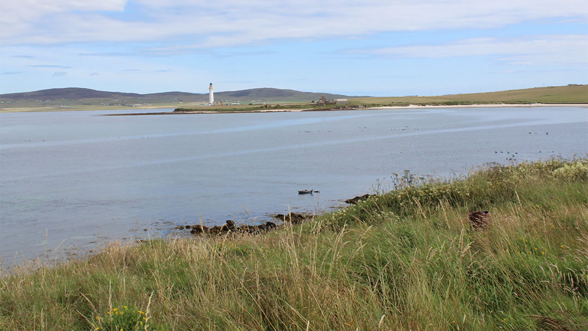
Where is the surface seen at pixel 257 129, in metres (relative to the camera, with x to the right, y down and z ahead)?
(-4.90, -4.82, 65.50)

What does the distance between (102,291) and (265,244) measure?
9.01 ft

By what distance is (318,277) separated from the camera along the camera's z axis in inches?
174

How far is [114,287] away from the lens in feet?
17.5

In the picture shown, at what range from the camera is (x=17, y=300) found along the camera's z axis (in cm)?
543

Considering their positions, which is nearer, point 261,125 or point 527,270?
point 527,270

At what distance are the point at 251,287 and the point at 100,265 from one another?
340cm

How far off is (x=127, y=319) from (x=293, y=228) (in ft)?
22.0

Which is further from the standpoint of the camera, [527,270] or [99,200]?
[99,200]

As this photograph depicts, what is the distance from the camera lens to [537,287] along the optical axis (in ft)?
14.2

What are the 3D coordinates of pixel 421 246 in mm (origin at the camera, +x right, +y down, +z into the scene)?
(1471, 931, 5664)

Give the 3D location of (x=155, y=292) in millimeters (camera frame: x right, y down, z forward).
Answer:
(-1507, 1383, 5348)

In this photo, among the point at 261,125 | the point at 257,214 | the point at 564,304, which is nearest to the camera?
the point at 564,304

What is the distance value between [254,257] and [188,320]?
6.26 ft

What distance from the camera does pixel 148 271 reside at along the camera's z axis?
6.60 meters

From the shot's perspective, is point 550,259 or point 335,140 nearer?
point 550,259

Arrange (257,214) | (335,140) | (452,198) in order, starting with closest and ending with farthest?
(452,198) → (257,214) → (335,140)

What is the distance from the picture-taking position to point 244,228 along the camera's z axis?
10.8m

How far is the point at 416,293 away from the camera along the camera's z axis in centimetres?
415

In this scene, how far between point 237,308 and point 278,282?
1.51 ft

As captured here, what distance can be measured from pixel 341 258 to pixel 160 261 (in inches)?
107

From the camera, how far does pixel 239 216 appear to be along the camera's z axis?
48.6ft

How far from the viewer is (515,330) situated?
12.2 feet
